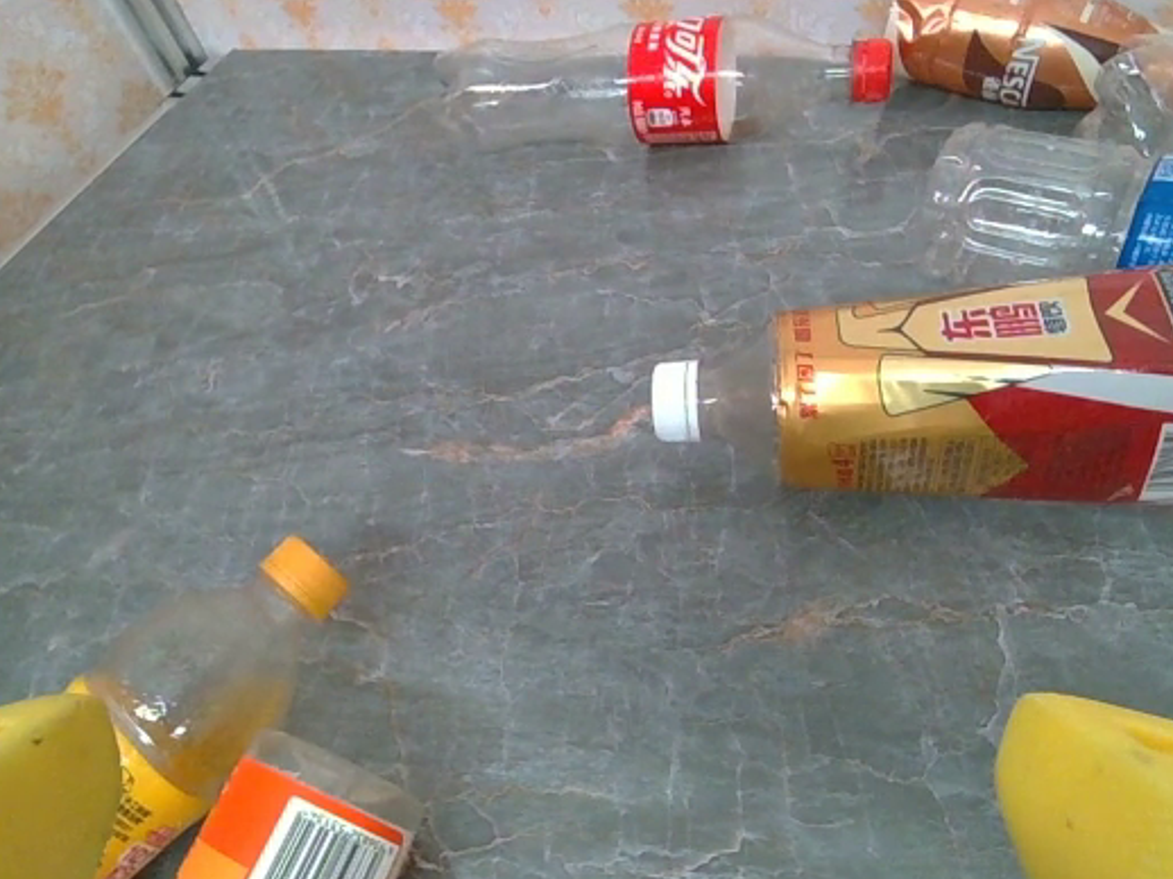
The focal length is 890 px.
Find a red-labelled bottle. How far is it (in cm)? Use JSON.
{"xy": [660, 82], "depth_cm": 44.3}
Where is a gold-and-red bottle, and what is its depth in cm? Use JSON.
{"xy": [999, 399], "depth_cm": 27.3}
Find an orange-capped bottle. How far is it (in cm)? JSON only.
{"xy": [209, 685], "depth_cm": 28.9}
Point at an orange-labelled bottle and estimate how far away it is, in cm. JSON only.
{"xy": [277, 852], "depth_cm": 23.7}
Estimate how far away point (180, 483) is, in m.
0.415
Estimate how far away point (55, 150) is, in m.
0.685
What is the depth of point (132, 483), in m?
0.423
